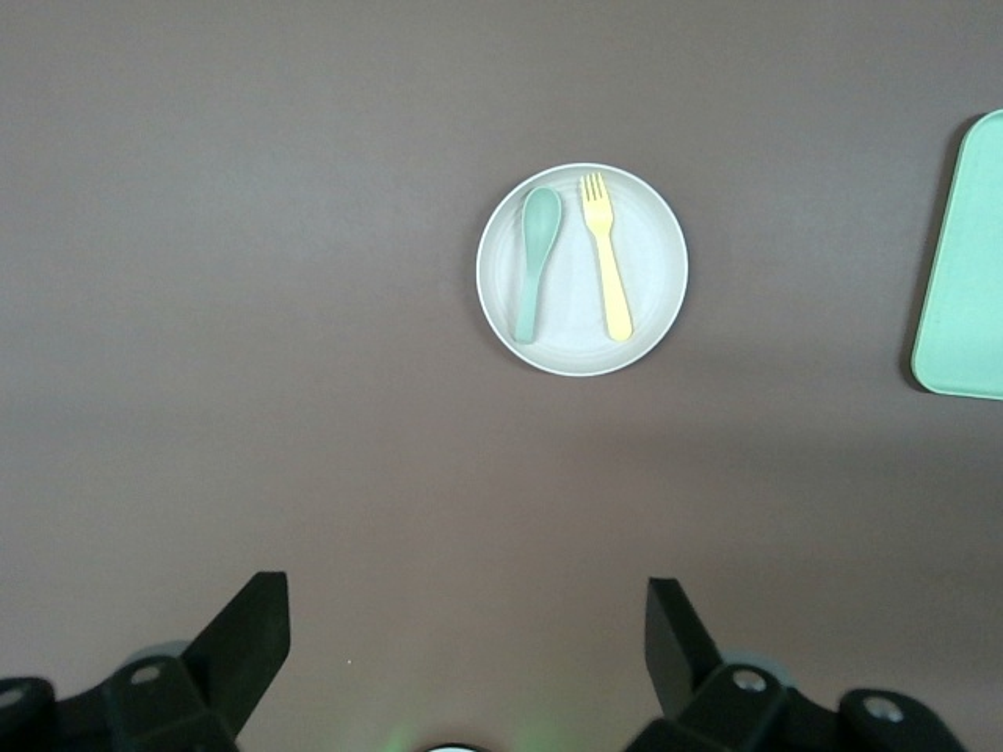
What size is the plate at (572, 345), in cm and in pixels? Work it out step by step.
Physical size ≈ 20.1 cm
Opposite edges: (582, 163), (582, 375)
Apparent size = 375 - 163 = 212 px
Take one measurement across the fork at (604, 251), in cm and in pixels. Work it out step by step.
Physical size ≈ 16.0 cm
Opposite edges: (591, 174), (620, 340)
Apparent size = √((620 - 591)² + (340 - 174)²) = 169 px
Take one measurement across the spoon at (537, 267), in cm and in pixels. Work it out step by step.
Physical size ≈ 14.4 cm
Opposite edges: (533, 338), (543, 186)
Apparent size = √((543 - 533)² + (338 - 186)²) = 152 px
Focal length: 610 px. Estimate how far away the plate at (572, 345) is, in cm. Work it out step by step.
Distance = focal length · physical size / apparent size = 610 · 20.1 / 212 = 57.8 cm
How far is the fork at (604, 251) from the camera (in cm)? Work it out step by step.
Distance = focal length · physical size / apparent size = 610 · 16.0 / 169 = 57.8 cm
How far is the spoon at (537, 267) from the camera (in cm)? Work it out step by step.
Distance = focal length · physical size / apparent size = 610 · 14.4 / 152 = 57.8 cm
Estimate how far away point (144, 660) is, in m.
0.108
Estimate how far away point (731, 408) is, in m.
0.617
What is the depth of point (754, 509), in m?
0.634
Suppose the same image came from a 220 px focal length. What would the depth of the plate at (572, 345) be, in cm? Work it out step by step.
Distance = focal length · physical size / apparent size = 220 · 20.1 / 212 = 20.9 cm
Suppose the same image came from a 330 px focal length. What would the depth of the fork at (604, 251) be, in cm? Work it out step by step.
Distance = focal length · physical size / apparent size = 330 · 16.0 / 169 = 31.2 cm
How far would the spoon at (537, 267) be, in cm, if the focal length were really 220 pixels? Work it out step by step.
Distance = focal length · physical size / apparent size = 220 · 14.4 / 152 = 20.8 cm
